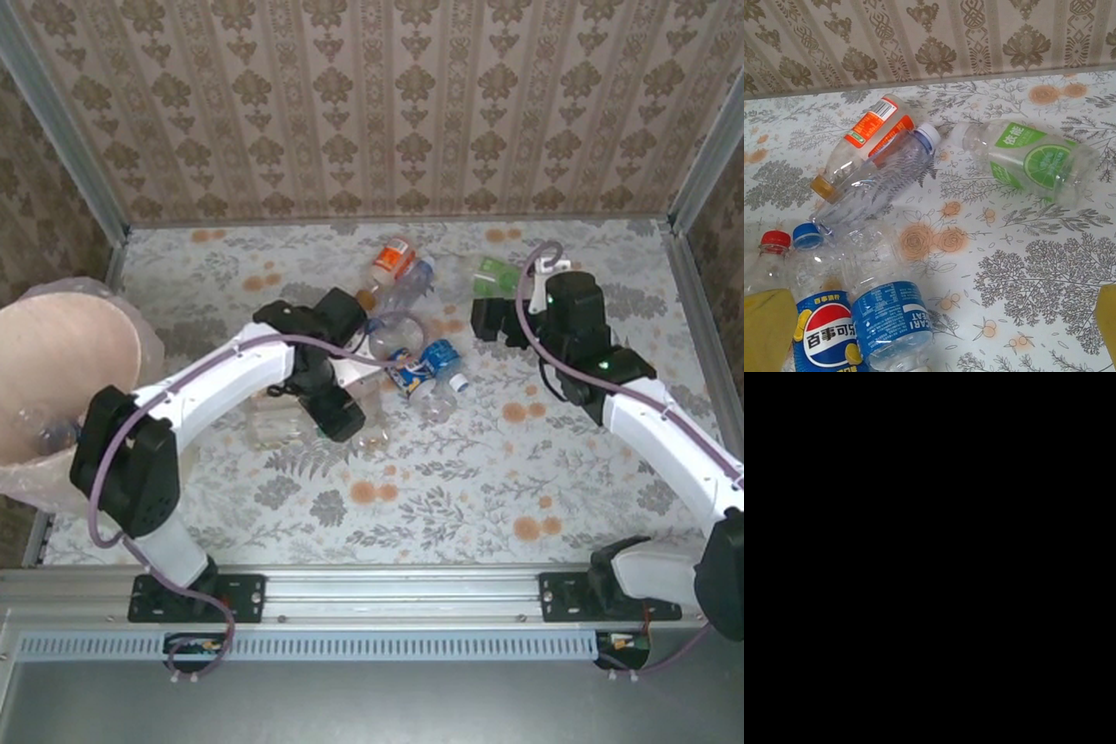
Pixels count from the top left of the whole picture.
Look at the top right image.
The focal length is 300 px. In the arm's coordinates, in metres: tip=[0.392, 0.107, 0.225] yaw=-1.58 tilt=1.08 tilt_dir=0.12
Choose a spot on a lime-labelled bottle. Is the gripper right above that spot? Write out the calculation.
Lime-labelled bottle: pixel (1037, 159)
Going straight down, the gripper lands at: (1002, 365)
Error right in the picture ≈ 0.059 m
Error up in the picture ≈ 0.168 m
Picture right, in the arm's axes = (cos(yaw), sin(yaw)) = (cos(-1.58), sin(-1.58)) = (-0.009, -1.000)
Picture up, in the arm's axes = (-sin(yaw), cos(yaw)) = (1.000, -0.009)
Move = error right × picture right + error up × picture up = 0.059 × (-0.009, -1.000) + 0.168 × (1.000, -0.009) = (0.167, -0.061) m
Goal = tip + move = (0.392, 0.107) + (0.167, -0.061) = (0.559, 0.046) m
Length of the move = √(0.167² + (-0.061)²) = 0.178 m
Lined up (within 0.02 m)? 0.178 ≥ 0.02, so no
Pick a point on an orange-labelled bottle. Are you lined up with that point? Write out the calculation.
Orange-labelled bottle: pixel (874, 128)
Going straight down, the gripper lands at: (1002, 365)
Error right in the picture ≈ -0.120 m
Error up in the picture ≈ 0.253 m
Picture right, in the arm's axes = (cos(yaw), sin(yaw)) = (cos(-1.58), sin(-1.58)) = (-0.009, -1.000)
Picture up, in the arm's axes = (-sin(yaw), cos(yaw)) = (1.000, -0.009)
Move = error right × picture right + error up × picture up = -0.120 × (-0.009, -1.000) + 0.253 × (1.000, -0.009) = (0.254, 0.118) m
Goal = tip + move = (0.392, 0.107) + (0.254, 0.118) = (0.646, 0.225) m
Length of the move = √(0.254² + 0.118²) = 0.280 m
Lined up (within 0.02 m)? 0.280 ≥ 0.02, so no
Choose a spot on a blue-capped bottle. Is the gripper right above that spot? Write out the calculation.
Blue-capped bottle: pixel (810, 246)
Going straight down, the gripper lands at: (1002, 365)
Error right in the picture ≈ -0.193 m
Error up in the picture ≈ 0.116 m
Picture right, in the arm's axes = (cos(yaw), sin(yaw)) = (cos(-1.58), sin(-1.58)) = (-0.009, -1.000)
Picture up, in the arm's axes = (-sin(yaw), cos(yaw)) = (1.000, -0.009)
Move = error right × picture right + error up × picture up = -0.193 × (-0.009, -1.000) + 0.116 × (1.000, -0.009) = (0.118, 0.192) m
Goal = tip + move = (0.392, 0.107) + (0.118, 0.192) = (0.510, 0.299) m
Length of the move = √(0.118² + 0.192²) = 0.225 m
Lined up (within 0.02 m)? 0.225 ≥ 0.02, so no
